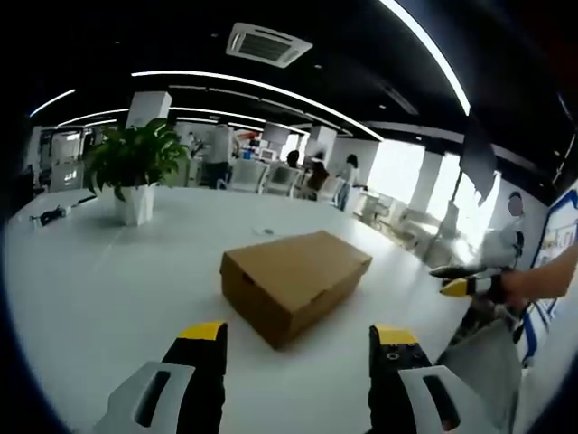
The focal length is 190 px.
the depth at point x=308, y=391 (centimeters)?
19.4 cm
Is the gap between the camera and point x=385, y=241 smaller than 50 cm? True or false?
False
How far off is point x=256, y=195 from whoever took this picture (centimeters)?
111.8 cm
Find which of point x=163, y=165 and point x=373, y=127 lies farther from the camera.
Point x=373, y=127
Find the distance between point x=199, y=131 and the camera. Report lengths in centimeters.
481.0 cm
